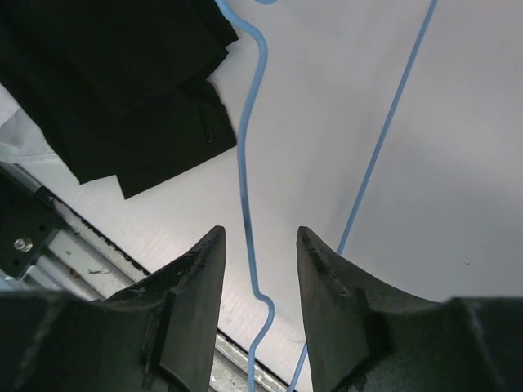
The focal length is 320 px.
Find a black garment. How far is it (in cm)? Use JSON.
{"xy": [109, 73], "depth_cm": 24.7}
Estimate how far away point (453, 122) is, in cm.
28.2
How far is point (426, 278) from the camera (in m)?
0.27
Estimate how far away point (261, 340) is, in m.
0.28
